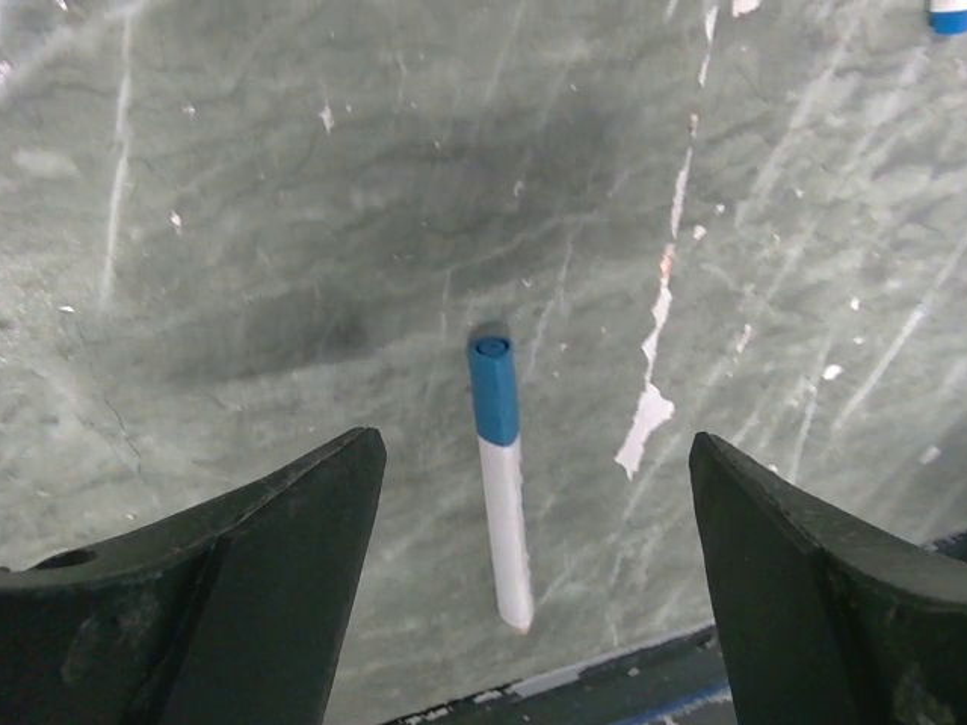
TCP advance needed to reach the blue pen cap seen at x=490, y=354 (cm): 3.3
the blue pen cap seen at x=490, y=354 left or right of hand: left
